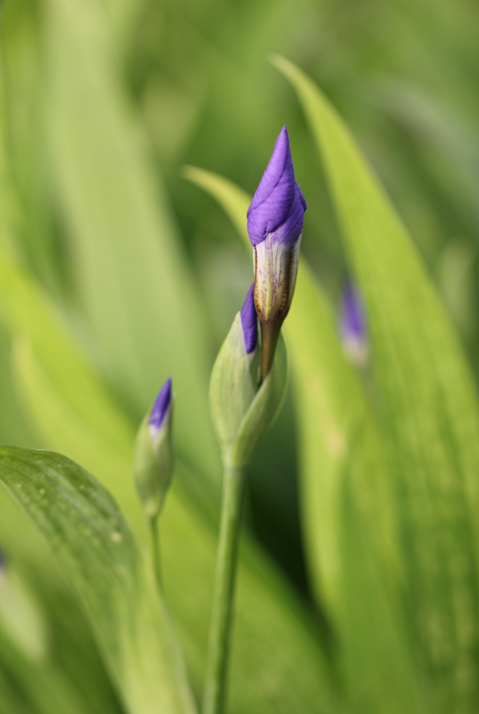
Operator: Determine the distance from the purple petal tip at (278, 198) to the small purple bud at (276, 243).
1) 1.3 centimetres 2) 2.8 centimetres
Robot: 1) 1.3 centimetres
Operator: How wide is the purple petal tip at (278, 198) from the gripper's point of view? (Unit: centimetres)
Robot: 1.4 centimetres
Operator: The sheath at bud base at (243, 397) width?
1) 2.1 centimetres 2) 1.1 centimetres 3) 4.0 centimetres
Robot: 1) 2.1 centimetres
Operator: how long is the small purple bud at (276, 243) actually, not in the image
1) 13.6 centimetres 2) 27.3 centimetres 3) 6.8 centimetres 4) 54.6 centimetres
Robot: 3) 6.8 centimetres
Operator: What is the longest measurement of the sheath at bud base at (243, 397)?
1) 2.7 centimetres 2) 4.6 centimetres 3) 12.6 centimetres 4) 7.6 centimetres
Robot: 2) 4.6 centimetres
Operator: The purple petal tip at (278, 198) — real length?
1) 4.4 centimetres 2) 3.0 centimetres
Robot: 2) 3.0 centimetres
